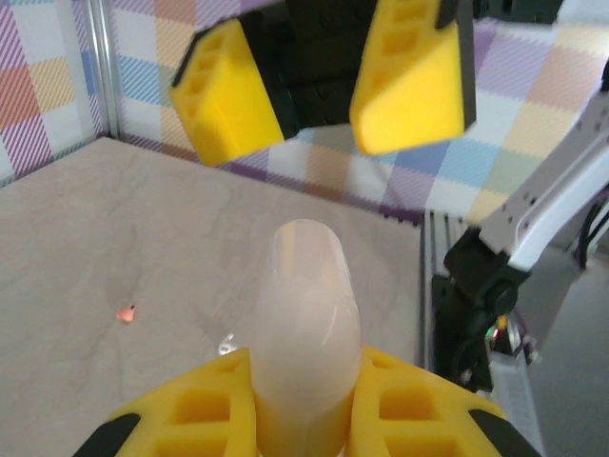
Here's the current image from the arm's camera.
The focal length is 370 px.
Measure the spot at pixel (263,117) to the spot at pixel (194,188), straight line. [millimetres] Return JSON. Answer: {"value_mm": 577}
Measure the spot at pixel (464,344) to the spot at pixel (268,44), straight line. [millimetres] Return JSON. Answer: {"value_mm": 451}
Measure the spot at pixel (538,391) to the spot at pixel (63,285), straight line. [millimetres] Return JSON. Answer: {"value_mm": 622}
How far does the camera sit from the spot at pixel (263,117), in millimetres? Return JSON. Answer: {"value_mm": 168}
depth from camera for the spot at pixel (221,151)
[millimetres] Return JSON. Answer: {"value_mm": 145}
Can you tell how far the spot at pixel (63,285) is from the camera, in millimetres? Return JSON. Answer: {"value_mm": 484}
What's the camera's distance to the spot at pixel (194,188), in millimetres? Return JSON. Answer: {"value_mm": 715}
